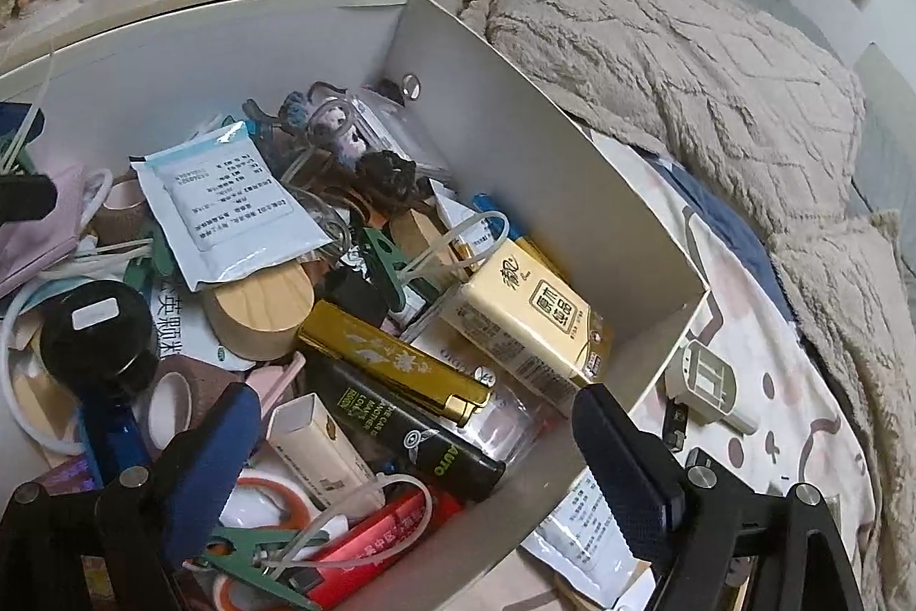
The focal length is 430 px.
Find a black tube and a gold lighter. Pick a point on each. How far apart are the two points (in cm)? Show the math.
Black tube: at (415, 431), depth ≈ 15.0 cm
Gold lighter: at (394, 360), depth ≈ 16.4 cm
Difference across the image ≈ 2.6 cm
Depth difference = 16.4 − 15.0 = 1.4 cm
Total distance = √(difference across the image² + depth difference²) = √(2.6² + 1.4²) = 3.0 cm
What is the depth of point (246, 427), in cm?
9.5
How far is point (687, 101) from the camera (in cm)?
40.9
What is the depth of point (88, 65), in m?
0.149
